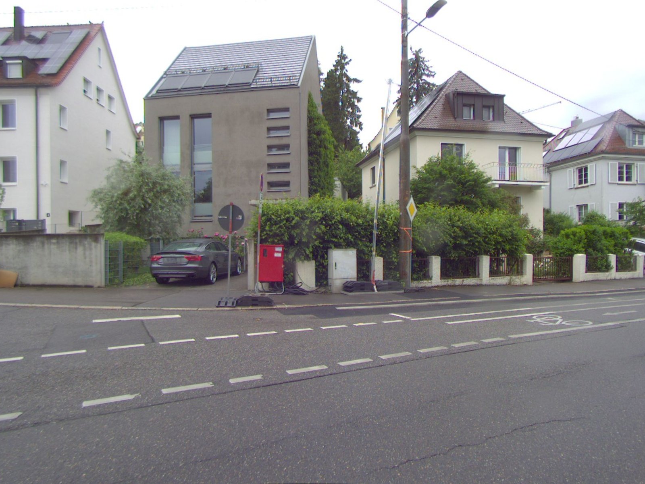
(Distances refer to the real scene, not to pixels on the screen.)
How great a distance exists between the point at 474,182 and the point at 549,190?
72.9 ft

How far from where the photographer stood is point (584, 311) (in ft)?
30.1

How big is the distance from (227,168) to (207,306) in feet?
37.8

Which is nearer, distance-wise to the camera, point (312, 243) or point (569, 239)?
point (312, 243)

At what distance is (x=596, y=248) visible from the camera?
1886cm

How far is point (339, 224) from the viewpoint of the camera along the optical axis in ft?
38.5

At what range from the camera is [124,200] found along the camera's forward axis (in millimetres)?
14220

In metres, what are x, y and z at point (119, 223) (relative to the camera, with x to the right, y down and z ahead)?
(-7.75, -0.68, 14.92)

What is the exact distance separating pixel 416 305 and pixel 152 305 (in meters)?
6.07

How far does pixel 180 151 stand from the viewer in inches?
749

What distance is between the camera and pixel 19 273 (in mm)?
11363

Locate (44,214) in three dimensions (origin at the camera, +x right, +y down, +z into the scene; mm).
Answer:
(-15303, -1455, 21328)

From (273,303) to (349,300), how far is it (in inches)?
76.0

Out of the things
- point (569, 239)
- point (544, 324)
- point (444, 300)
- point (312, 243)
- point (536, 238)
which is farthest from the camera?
point (536, 238)

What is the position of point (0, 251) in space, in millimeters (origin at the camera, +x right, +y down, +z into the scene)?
(-9492, 267, 11359)

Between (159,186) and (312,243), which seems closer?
(312,243)

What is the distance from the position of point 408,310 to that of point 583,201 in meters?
31.7

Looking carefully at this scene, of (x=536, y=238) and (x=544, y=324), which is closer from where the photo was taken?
(x=544, y=324)

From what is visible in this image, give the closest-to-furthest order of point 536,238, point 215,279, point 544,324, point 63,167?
point 544,324 < point 215,279 < point 63,167 < point 536,238

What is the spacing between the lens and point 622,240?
787 inches

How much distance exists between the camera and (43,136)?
70.0 feet

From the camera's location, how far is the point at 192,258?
1166 cm

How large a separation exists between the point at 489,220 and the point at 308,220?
7.35 m
